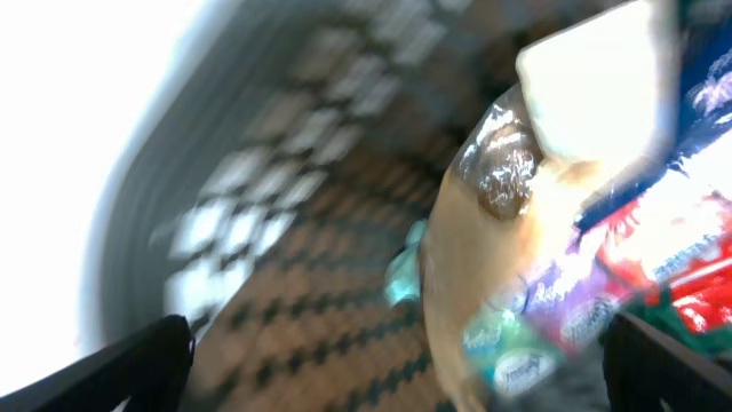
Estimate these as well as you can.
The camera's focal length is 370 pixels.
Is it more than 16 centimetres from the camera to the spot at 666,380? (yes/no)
no
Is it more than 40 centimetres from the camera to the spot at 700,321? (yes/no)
no
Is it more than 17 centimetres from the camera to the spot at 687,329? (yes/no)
yes
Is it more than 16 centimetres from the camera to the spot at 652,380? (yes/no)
no
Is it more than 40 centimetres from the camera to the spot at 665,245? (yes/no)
no
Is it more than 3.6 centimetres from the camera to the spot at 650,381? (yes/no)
yes
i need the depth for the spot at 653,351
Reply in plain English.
Close to 7.4 centimetres.
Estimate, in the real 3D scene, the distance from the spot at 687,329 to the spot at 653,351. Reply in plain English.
Estimated: 21.9 centimetres.
